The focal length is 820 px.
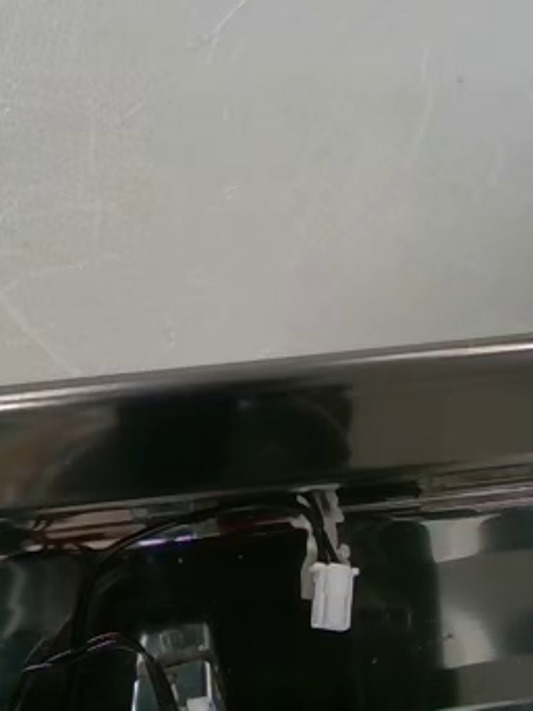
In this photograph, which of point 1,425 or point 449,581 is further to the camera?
point 449,581

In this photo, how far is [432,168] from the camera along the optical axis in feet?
0.344

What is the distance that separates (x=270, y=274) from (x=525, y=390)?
39mm

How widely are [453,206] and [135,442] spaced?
5.5 centimetres

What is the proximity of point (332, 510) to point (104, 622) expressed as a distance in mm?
35

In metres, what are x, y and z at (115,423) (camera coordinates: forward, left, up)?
(0.074, 0.014, -0.006)

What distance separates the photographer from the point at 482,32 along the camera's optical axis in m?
0.103

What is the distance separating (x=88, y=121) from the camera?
0.327 feet

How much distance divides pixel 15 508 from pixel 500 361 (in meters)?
0.047

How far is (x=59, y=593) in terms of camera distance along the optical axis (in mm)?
108

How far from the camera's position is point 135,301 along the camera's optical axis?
0.104 metres

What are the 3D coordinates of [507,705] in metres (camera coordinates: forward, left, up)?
(0.118, -0.035, -0.051)

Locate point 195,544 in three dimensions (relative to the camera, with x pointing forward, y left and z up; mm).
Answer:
(109, 10, -25)

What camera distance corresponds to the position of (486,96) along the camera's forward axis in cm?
10.4

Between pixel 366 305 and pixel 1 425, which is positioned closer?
pixel 1 425

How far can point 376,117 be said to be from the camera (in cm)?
10.3

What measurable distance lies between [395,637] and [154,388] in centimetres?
6.1

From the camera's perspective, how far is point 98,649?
11.0 centimetres

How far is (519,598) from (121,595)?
0.056 m

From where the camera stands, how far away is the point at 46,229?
101 millimetres

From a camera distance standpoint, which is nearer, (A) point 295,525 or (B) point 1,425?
(B) point 1,425
